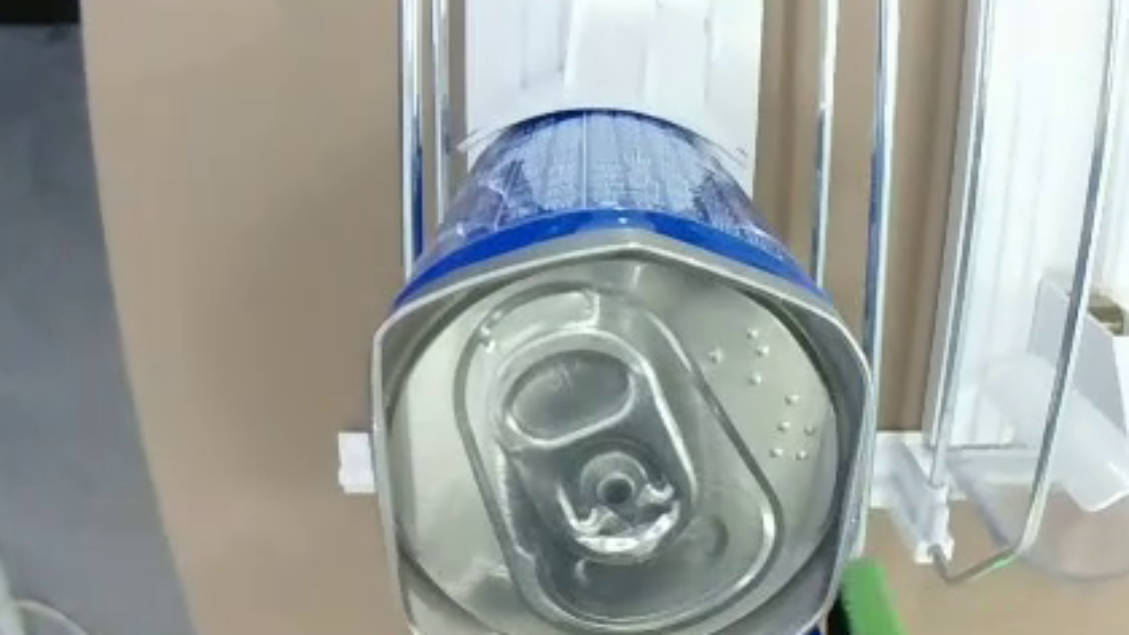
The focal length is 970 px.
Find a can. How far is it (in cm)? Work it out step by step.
Position in the image: (627, 410)
Edges: (374, 404), (872, 404)
Span in pixels = 872 − 374 = 498 px
Actual span ≈ 4.6 cm
Depth = focal length × actual span ÷ span in pixels = 970 × 4.6 ÷ 498 = 9.0 cm
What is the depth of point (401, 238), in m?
0.224
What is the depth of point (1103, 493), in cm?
17.9
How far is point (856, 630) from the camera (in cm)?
12.4
